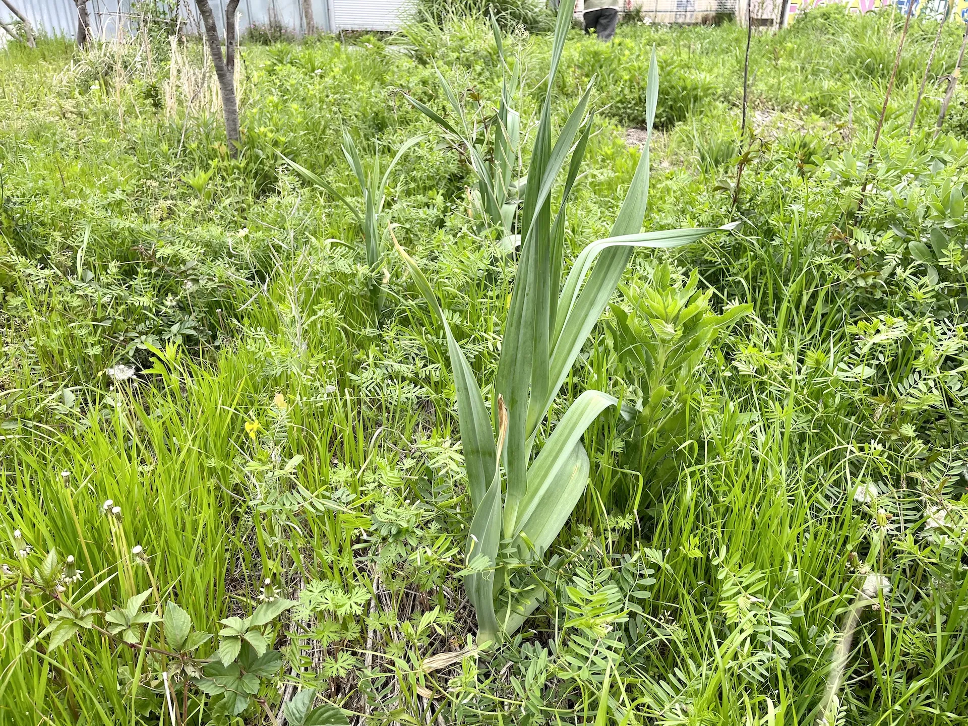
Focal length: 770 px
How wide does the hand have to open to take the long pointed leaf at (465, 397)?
About 3.2 cm.
